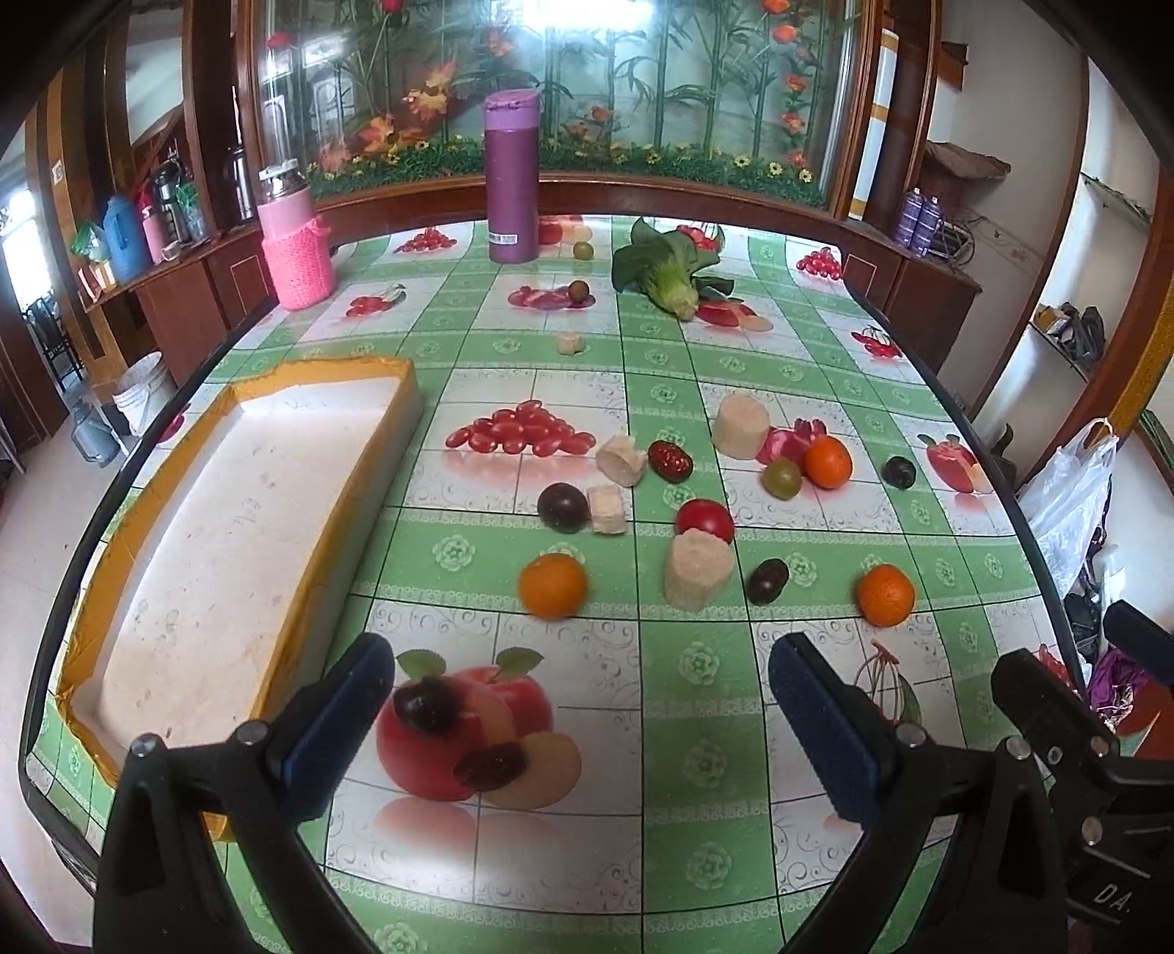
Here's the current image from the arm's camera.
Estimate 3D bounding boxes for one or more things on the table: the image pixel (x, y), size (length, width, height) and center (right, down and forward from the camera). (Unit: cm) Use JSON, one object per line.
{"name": "orange fruit", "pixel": [886, 596], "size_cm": [3.4, 2.6, 2.9], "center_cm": [16.1, 6.5, 20.3]}
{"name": "beige food chunk", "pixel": [699, 564], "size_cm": [3.1, 2.9, 3.1], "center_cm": [5.2, 4.8, 21.0]}
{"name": "orange fruit", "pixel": [552, 586], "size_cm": [3.0, 2.5, 2.3], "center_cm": [-1.6, 5.3, 20.5]}
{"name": "beige food chunk", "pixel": [605, 501], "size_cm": [2.0, 1.7, 2.3], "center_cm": [1.0, 2.1, 23.6]}

